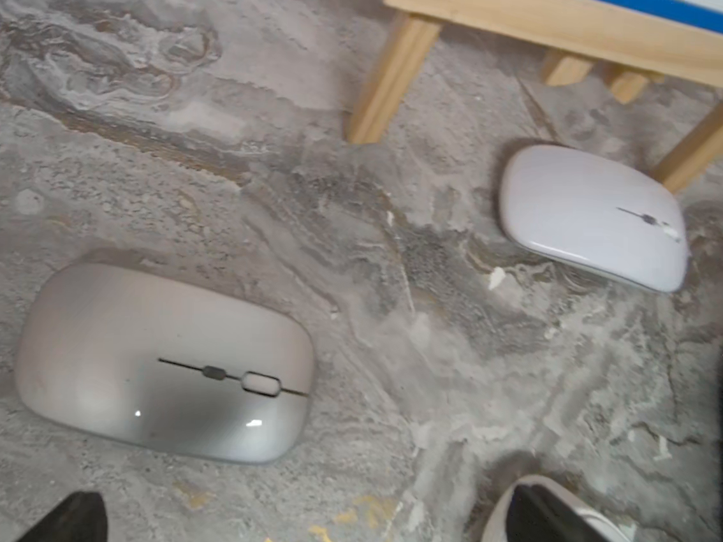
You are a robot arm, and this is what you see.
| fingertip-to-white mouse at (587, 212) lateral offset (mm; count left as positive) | -131 |
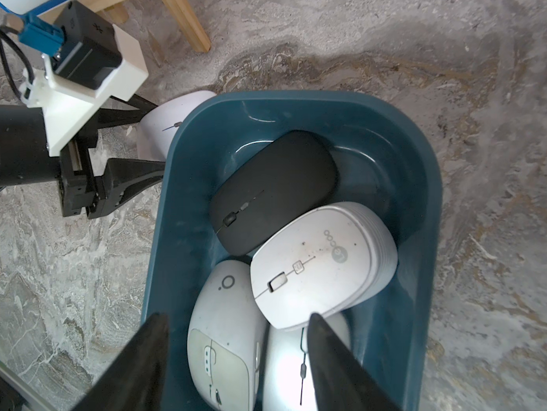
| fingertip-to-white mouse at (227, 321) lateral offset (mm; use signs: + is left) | 8 |
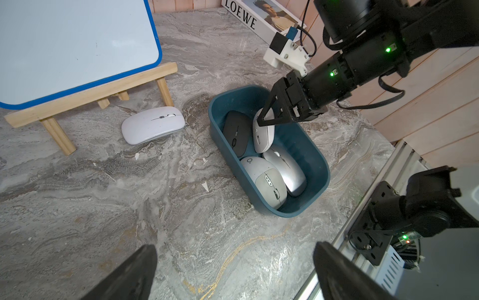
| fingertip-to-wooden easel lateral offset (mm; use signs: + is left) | 239 |
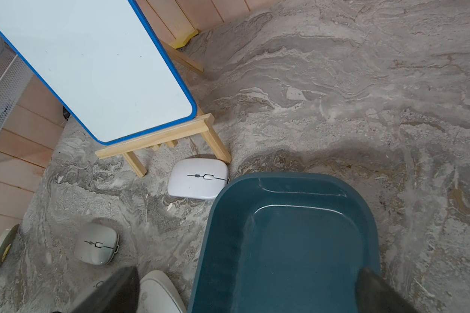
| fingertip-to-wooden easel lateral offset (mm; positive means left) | 114 |
